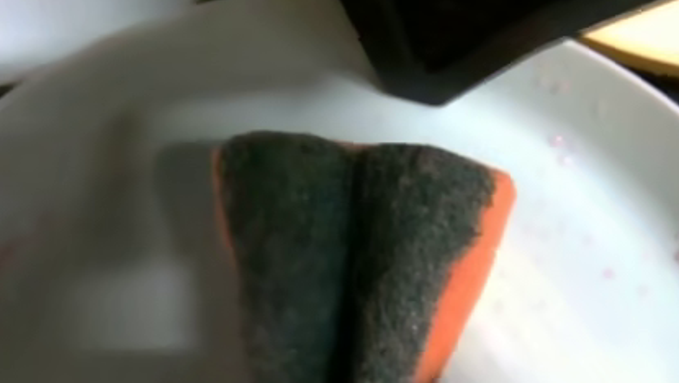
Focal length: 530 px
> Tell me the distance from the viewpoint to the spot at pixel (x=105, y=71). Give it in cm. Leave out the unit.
11.2
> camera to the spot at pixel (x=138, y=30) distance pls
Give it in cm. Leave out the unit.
11.1
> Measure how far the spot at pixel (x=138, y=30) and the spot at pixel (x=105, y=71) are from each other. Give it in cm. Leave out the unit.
1.1
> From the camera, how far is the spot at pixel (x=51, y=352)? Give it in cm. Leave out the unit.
10.7
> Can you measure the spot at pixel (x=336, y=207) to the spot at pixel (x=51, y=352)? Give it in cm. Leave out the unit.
7.0
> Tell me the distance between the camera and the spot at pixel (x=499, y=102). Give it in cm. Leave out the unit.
11.5
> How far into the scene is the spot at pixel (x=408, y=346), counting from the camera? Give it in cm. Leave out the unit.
7.4
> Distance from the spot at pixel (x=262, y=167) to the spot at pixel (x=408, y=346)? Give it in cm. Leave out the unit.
3.5
